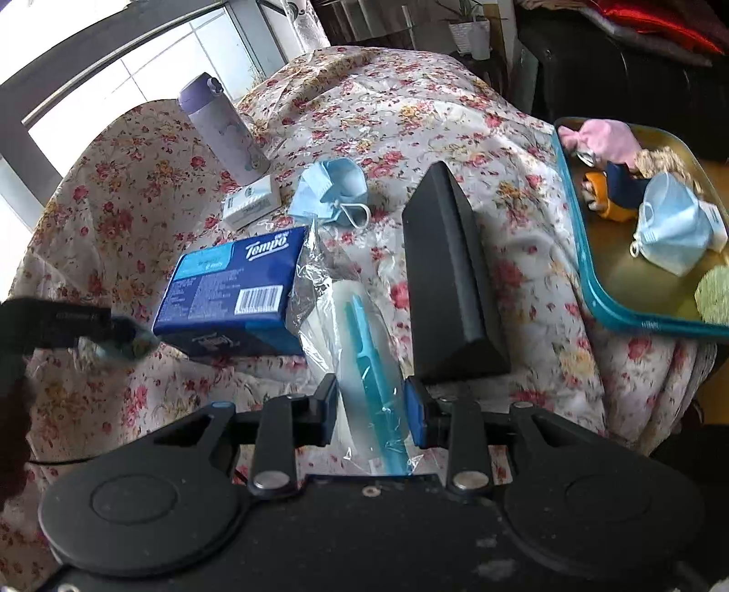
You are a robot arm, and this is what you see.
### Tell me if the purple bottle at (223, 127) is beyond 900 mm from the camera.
No.

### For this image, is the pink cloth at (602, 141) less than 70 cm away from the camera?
Yes.

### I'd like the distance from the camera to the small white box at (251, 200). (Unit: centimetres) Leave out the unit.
37.0

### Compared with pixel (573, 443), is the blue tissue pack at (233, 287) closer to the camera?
No.

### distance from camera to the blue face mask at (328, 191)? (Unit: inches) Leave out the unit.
12.0

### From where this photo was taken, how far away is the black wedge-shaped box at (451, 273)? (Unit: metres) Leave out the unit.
0.198

